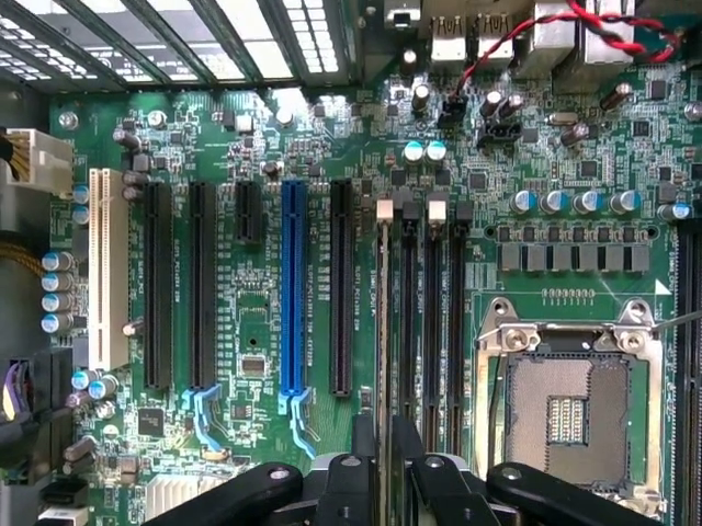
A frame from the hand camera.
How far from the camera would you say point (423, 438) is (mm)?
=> 184
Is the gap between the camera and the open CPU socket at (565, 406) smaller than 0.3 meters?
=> Yes
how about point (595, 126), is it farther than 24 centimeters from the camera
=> No
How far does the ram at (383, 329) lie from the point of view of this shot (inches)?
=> 7.2
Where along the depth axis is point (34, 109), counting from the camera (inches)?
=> 7.6
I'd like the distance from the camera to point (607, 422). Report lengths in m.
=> 0.179
